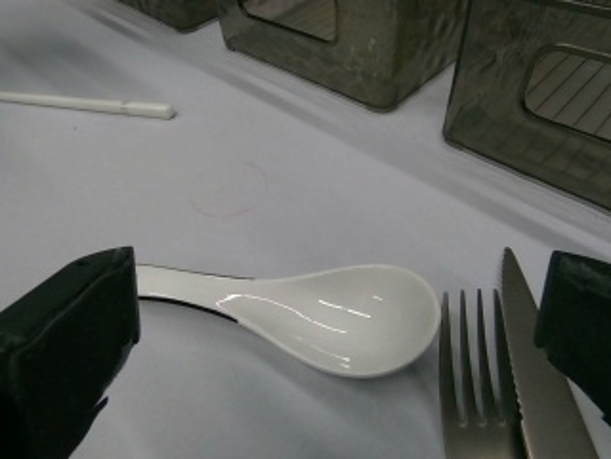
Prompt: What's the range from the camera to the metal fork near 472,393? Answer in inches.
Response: 5.2 inches.

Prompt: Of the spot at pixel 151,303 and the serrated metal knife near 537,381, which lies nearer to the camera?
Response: The serrated metal knife near 537,381.

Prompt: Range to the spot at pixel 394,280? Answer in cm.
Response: 14.5 centimeters.

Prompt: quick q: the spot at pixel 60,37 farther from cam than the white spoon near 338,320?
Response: Yes.

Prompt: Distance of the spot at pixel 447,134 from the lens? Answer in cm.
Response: 21.1 centimeters.

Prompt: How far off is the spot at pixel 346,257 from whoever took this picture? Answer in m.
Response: 0.174 meters.

